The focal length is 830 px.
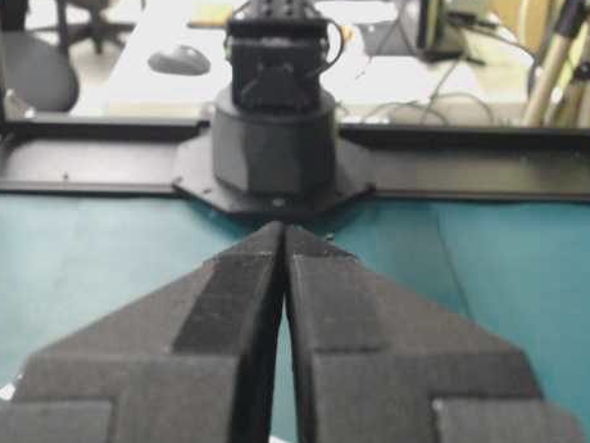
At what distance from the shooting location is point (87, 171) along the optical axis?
34.03 inches

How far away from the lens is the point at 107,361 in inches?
3.07

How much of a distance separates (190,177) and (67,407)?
2.487 feet

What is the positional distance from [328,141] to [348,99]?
1.626 ft

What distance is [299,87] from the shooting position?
735 mm

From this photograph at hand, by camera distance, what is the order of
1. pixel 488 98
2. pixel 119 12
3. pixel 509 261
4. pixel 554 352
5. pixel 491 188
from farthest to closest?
1. pixel 119 12
2. pixel 488 98
3. pixel 491 188
4. pixel 509 261
5. pixel 554 352

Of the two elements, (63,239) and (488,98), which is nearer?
(63,239)

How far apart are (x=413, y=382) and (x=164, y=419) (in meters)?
0.023

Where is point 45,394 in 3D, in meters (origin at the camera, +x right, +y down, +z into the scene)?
(-0.022, 0.015, 0.074)

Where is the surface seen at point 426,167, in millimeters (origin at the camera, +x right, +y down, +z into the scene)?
(140, -57, 891)

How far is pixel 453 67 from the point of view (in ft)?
4.645

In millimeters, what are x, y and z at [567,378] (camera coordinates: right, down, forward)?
(194, 111, 594)

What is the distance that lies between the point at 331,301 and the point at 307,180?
0.687m

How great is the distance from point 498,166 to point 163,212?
0.362m

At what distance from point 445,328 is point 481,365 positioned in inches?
0.50

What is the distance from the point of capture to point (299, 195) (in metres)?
0.791

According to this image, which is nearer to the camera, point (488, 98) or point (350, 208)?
point (350, 208)

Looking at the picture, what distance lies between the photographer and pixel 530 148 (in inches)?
37.05

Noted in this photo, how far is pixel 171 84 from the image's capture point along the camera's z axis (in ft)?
4.348

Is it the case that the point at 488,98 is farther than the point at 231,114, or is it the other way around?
the point at 488,98

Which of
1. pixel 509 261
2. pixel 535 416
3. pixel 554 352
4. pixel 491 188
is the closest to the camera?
pixel 535 416

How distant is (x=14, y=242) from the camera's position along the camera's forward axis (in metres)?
0.732

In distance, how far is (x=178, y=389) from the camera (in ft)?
0.244
